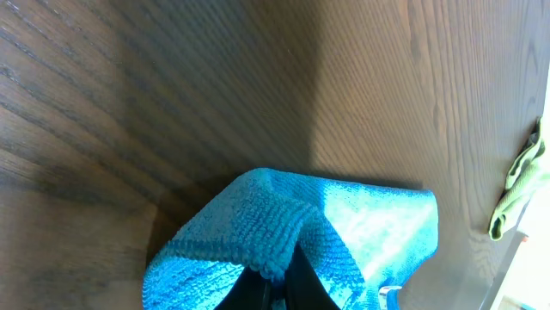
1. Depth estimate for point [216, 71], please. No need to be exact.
12 centimeters
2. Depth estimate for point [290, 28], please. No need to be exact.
13 centimeters
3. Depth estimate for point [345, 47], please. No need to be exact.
16 centimeters
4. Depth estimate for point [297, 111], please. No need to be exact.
15 centimeters
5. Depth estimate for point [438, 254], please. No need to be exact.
40 centimeters
